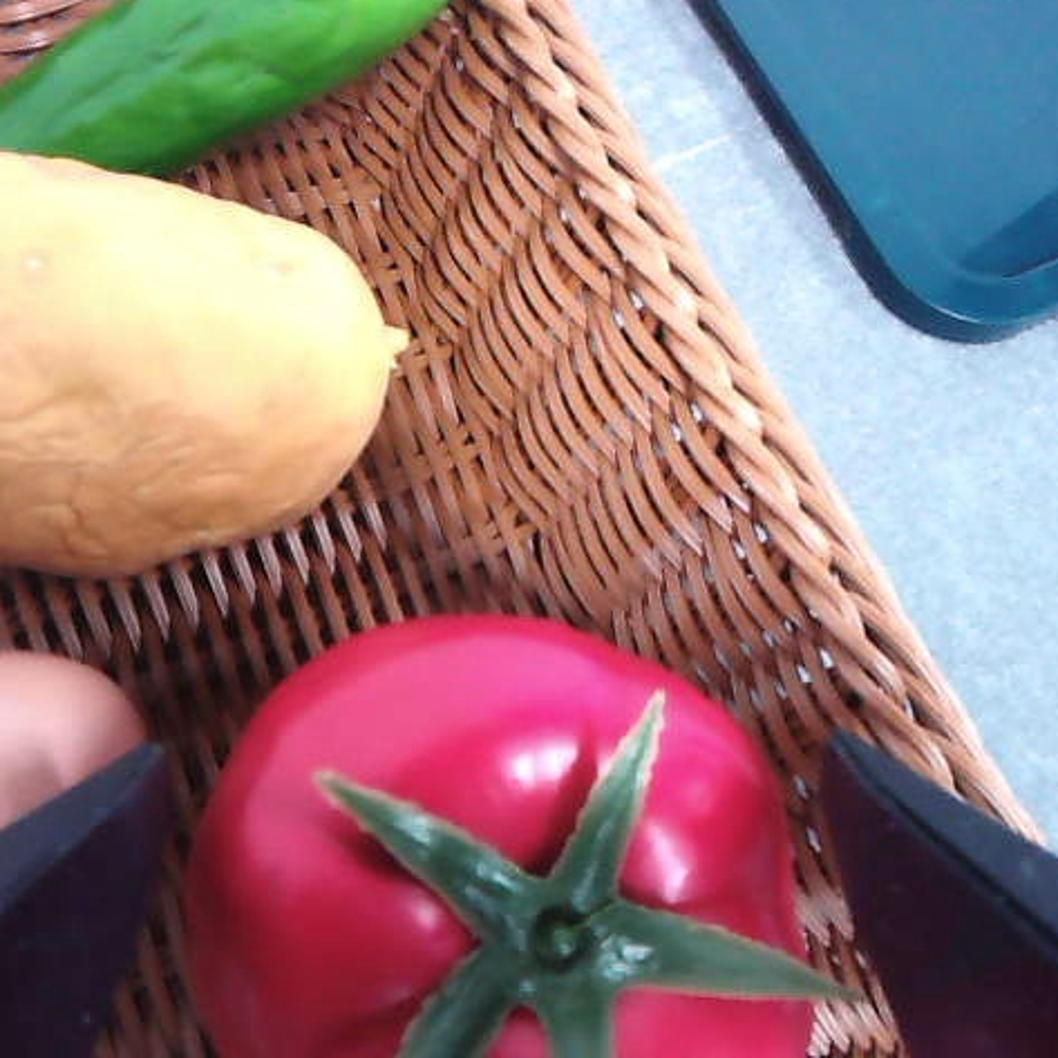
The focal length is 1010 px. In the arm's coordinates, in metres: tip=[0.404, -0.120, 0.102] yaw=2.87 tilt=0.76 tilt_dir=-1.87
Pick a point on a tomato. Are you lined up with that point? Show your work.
Tomato: at (495, 844)
Where the gripper would land if it went straight down: (507, 766)
Error right in the picture ≈ -0.002 m
Error up in the picture ≈ -0.010 m
Picture right, in the arm's axes = (cos(yaw), sin(yaw)) = (cos(2.87), sin(2.87)) = (-0.963, 0.268)
Picture up, in the arm's axes = (-sin(yaw), cos(yaw)) = (-0.268, -0.963)
Move = error right × picture right + error up × picture up = -0.002 × (-0.963, 0.268) + (-0.010) × (-0.268, -0.963) = (0.005, 0.009) m
Target = tip + move = (0.404, -0.120) + (0.005, 0.009) = (0.409, -0.111) m
Distance to move = √(0.005² + 0.009²) = 0.010 m
Lined up (within 0.02 m)? 0.010 < 0.02, so yes
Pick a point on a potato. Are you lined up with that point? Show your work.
Potato: at (70, 365)
Where the gripper would land if it went straight down: (507, 766)
Error right in the picture ≈ -0.061 m
Error up in the picture ≈ 0.055 m
Picture right, in the arm's axes = (cos(yaw), sin(yaw)) = (cos(2.87), sin(2.87)) = (-0.963, 0.268)
Picture up, in the arm's axes = (-sin(yaw), cos(yaw)) = (-0.268, -0.963)
Move = error right × picture right + error up × picture up = -0.061 × (-0.963, 0.268) + 0.055 × (-0.268, -0.963) = (0.044, -0.069) m
Target = tip + move = (0.404, -0.120) + (0.044, -0.069) = (0.448, -0.189) m
Distance to move = √(0.044² + (-0.069)²) = 0.082 m
Lined up (within 0.02 m)? 0.082 ≥ 0.02, so no
